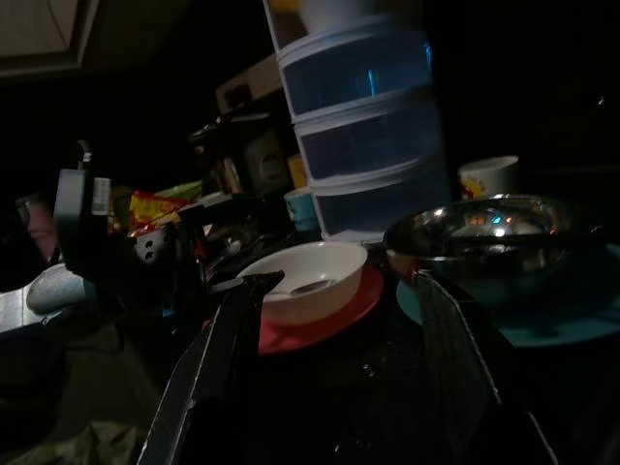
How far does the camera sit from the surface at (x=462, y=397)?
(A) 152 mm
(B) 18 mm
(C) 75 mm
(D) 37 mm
C
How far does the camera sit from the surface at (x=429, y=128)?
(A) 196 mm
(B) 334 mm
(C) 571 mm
C
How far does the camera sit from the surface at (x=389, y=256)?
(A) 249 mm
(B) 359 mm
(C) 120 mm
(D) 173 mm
B
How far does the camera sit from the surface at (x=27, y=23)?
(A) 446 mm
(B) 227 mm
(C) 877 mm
C
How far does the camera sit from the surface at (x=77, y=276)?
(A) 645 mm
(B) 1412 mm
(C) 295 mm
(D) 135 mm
C
